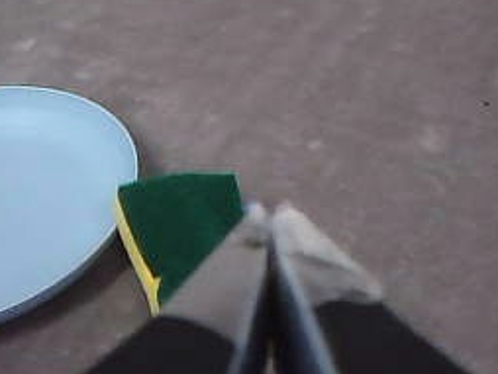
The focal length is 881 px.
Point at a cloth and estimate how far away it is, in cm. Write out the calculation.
Pixel: (175, 228)
Edges: (129, 253), (242, 207)
Span in the image = √((242 - 129)² + (253 - 207)²) = 122 px
Real span ≈ 6.3 cm
Depth = focal length · real span / span in the image = 881 · 6.3 / 122 = 45.5 cm
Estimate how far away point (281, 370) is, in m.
0.115
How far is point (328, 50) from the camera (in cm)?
64.6
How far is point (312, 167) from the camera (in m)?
0.545
